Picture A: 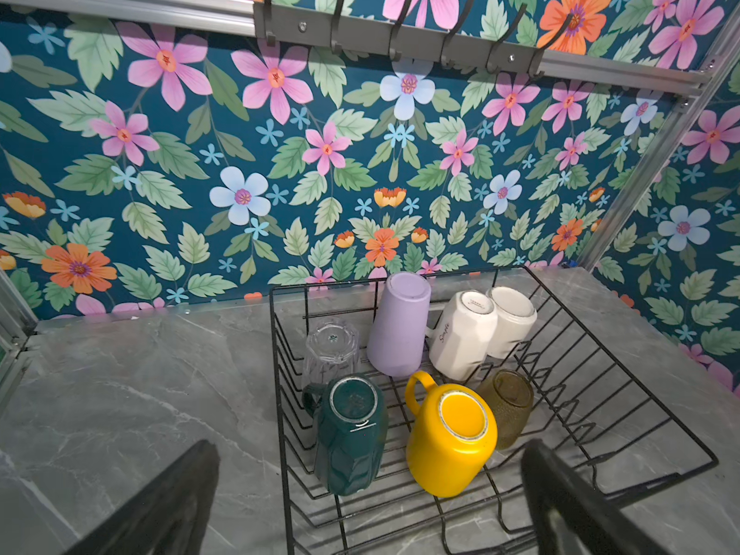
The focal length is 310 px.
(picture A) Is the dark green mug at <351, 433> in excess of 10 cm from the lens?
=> Yes
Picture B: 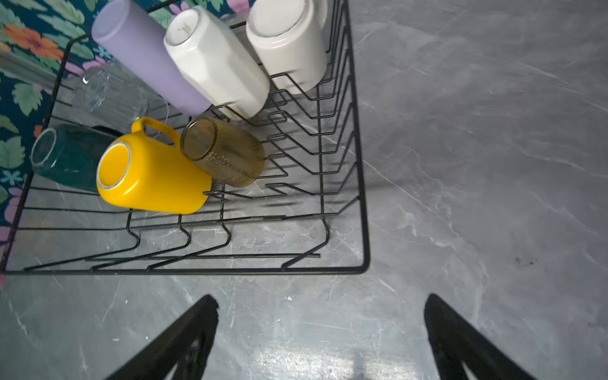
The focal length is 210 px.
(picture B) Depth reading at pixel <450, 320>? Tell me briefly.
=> Approximately 7.5 cm.
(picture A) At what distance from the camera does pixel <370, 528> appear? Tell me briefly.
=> Around 33.8 cm.
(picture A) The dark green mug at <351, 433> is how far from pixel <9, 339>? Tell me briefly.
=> About 53.9 cm apart.
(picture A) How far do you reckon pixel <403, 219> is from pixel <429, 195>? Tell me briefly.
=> Around 6.2 cm, point to point.
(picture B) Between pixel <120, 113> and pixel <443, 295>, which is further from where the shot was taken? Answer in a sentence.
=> Pixel <120, 113> lies farther out.
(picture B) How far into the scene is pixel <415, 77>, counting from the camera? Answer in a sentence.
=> The camera is 28.8 cm from pixel <415, 77>.
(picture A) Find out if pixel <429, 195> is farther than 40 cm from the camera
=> Yes
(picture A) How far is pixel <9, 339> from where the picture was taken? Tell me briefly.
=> Looks like 45.6 cm.
